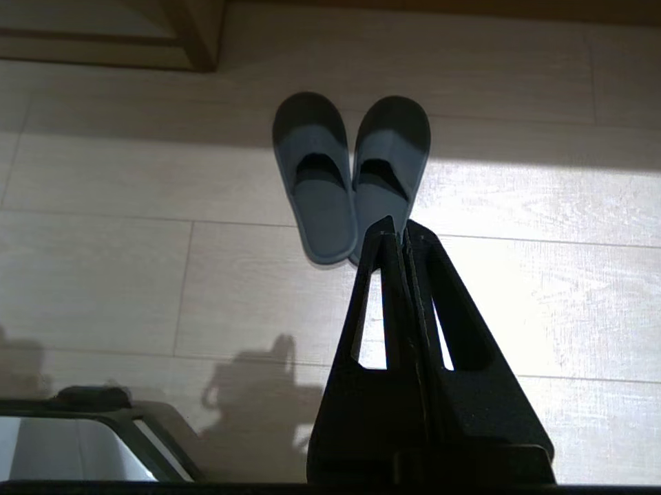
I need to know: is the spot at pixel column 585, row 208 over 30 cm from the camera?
Yep
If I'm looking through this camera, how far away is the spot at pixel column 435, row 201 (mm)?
I'd say 656 mm.
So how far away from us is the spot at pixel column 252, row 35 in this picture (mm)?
Looks like 735 mm.
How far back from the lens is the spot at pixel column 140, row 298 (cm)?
Estimated at 65.1 cm.
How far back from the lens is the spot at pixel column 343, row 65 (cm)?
71.4 cm or so.
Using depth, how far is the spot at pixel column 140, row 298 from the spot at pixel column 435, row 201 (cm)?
44.9 cm or so.
